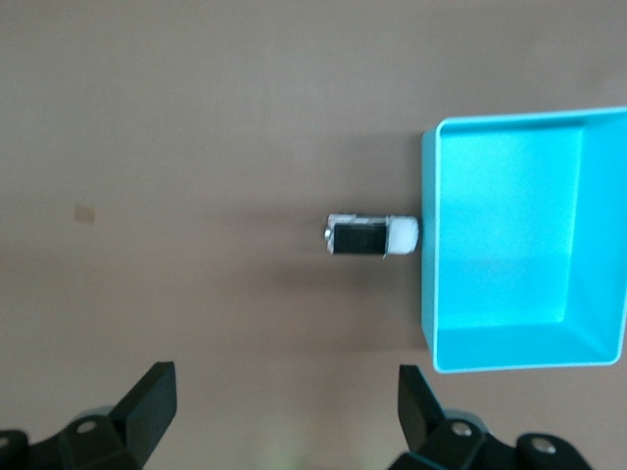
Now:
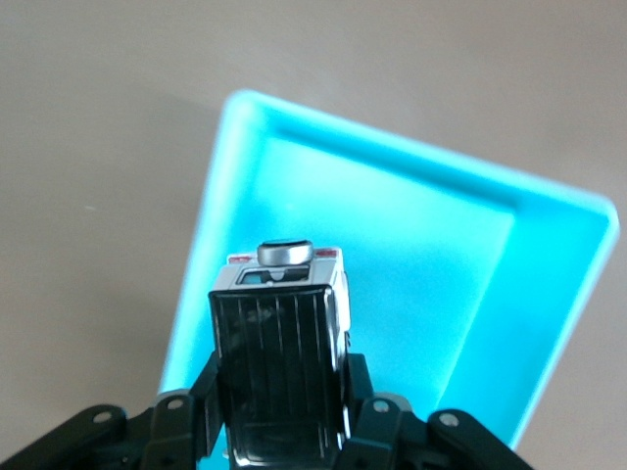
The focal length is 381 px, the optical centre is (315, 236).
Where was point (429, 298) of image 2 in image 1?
[548, 198]
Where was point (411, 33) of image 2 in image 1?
[491, 46]
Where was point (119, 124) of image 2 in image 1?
[332, 162]
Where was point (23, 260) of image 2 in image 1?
[295, 264]
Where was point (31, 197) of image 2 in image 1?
[291, 224]
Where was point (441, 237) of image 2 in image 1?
[545, 159]
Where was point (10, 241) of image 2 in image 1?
[285, 255]
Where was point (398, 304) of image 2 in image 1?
[530, 208]
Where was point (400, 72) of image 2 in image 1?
[491, 71]
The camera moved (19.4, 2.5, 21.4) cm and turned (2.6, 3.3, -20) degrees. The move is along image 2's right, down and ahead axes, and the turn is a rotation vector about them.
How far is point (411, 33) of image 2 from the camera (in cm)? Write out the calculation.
Same point in image 1: (491, 46)
Lens distortion: small
Corrected for the turn = (491, 46) rotated by (-2.6, -3.3, 20) degrees = (511, 136)
Parallax in y = 136 - 33 = 103 px
Pixels from centre = 136 - 236 = -100 px
Depth = (focal length * move down - pixels from centre * move ahead) / parallax = (381 * 2.5 - (-100) * 21.4) / 103 = (952.5 - (-2140)) / 103 = 3092.5 / 103 = 30.0 cm
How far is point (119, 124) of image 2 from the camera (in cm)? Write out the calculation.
Same point in image 1: (332, 162)
Lens distortion: small
Corrected for the turn = (332, 162) rotated by (-2.6, -3.3, 20) degrees = (332, 186)
Parallax in x = 332 - 119 = 213 px
Pixels from centre = 332 - 315 = 17 px
Depth = (focal length * move right - pixels from centre * move ahead) / parallax = (381 * 19.4 - 17 * 21.4) / 213 = (7391.4 - 363.8) / 213 = 7027.6 / 213 = 33.0 cm
